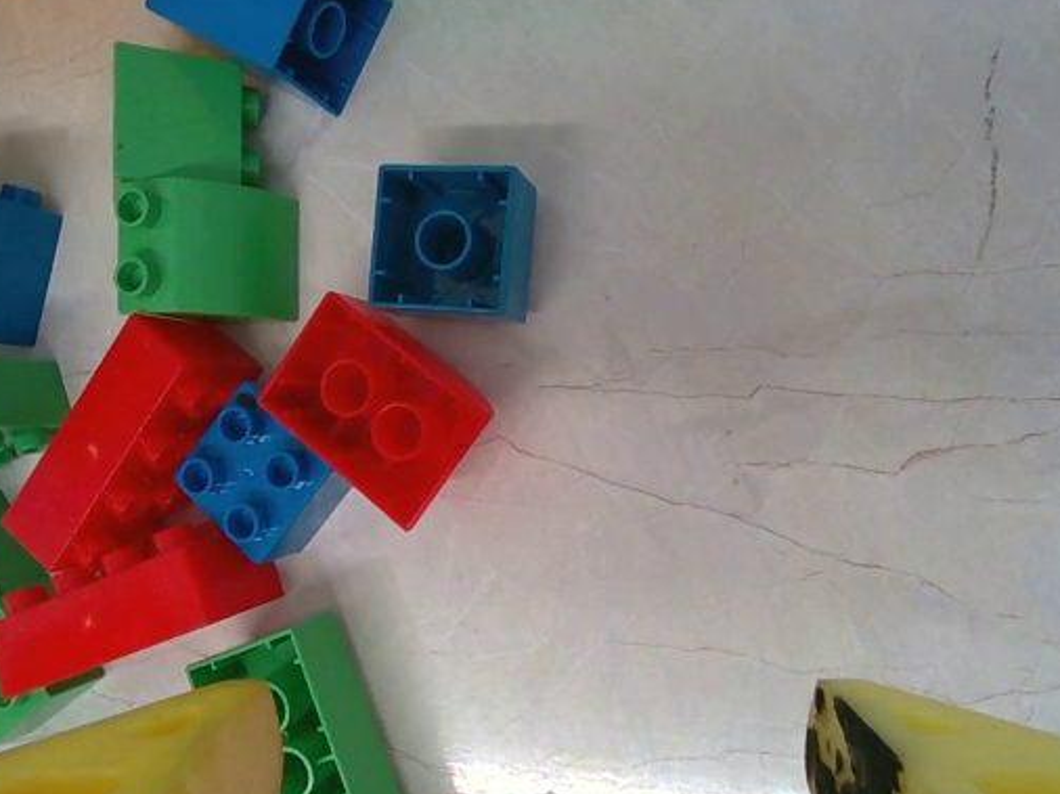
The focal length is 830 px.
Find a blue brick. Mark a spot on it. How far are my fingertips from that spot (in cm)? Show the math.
Where the fingertips would meet: at (541, 723), depth ≈ 9.3 cm
Blue brick: at (260, 484), depth ≈ 19.5 cm
Ahead = object depth − fingertip depth = 19.5 − 9.3 = 10.2 cm
Right of the fingertips ≈ -6.5 cm
Down from the fingertips ≈ -1.8 cm
Distance = √(ahead² + right² + down²) = √(10.2² + (-6.5)² + (-1.8)²) = 12.2 cm
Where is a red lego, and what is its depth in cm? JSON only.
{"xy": [359, 390], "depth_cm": 18.8}
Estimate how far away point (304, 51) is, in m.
0.19
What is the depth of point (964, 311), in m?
0.17
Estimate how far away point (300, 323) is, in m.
0.21
